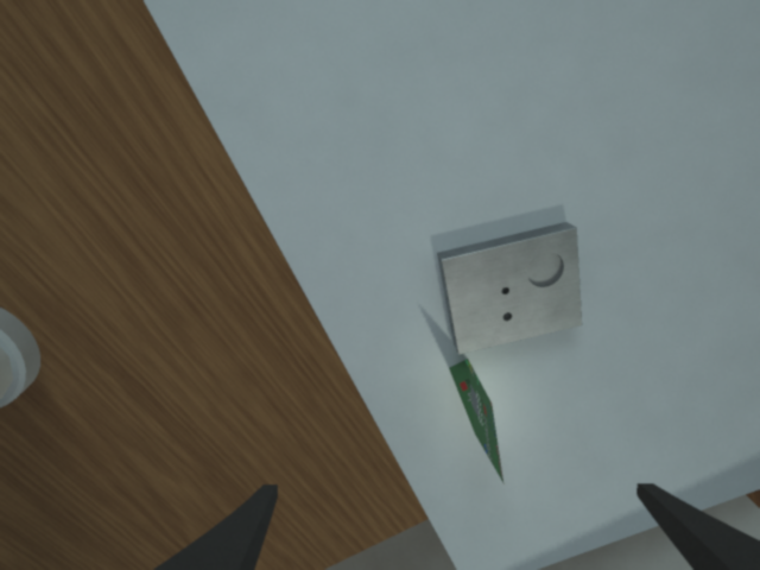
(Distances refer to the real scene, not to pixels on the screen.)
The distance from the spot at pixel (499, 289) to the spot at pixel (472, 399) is 3 in.
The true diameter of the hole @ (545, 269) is 1 in.
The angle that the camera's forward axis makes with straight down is 23°.
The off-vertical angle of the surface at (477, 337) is 90°.
